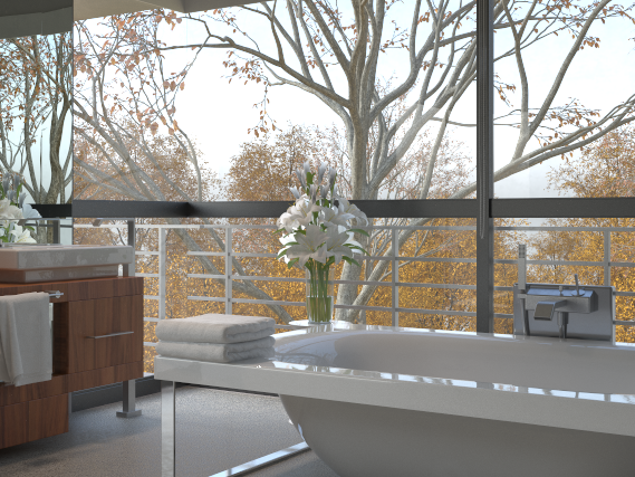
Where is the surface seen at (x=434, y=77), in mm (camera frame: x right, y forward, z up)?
(816, 6992, 1126)

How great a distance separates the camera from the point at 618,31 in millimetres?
6373

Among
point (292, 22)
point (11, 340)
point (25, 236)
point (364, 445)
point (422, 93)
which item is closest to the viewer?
point (364, 445)

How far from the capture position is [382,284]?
29.6 feet

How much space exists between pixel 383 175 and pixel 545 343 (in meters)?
14.7

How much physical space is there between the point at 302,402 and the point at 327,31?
1392 cm

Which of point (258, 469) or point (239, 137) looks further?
point (239, 137)

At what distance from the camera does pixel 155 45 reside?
1702 centimetres

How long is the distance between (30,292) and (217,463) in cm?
104

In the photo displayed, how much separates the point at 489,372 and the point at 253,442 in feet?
3.55

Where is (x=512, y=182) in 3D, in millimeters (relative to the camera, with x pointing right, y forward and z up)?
(1261, 6538, 364)

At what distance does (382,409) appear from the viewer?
3.27 metres

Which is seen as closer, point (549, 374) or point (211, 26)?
point (549, 374)

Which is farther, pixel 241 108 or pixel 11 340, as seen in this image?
pixel 241 108

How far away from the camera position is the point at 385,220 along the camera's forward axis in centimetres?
4380

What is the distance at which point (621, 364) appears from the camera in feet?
12.5

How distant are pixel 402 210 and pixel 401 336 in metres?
1.01

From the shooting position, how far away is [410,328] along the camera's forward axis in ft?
14.4

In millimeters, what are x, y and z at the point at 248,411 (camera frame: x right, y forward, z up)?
(-355, 5059, -882)

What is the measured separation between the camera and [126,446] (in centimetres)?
426

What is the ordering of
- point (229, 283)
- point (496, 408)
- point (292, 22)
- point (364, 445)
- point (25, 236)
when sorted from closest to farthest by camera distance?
point (496, 408), point (364, 445), point (25, 236), point (229, 283), point (292, 22)

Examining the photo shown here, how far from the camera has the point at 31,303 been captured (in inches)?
155

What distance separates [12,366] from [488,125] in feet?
8.16
